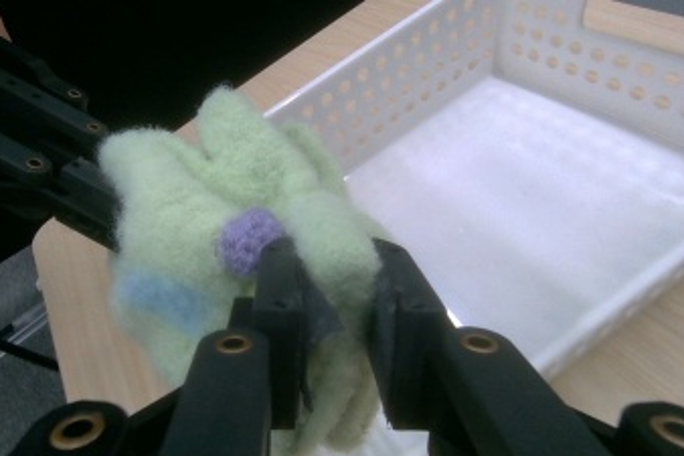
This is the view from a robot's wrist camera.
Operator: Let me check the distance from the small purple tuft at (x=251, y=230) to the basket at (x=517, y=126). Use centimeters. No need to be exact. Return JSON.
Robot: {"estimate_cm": 28}
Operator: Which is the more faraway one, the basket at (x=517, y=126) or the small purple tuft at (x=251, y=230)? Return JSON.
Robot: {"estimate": "basket"}
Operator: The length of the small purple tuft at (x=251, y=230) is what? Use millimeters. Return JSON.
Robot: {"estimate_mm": 14}
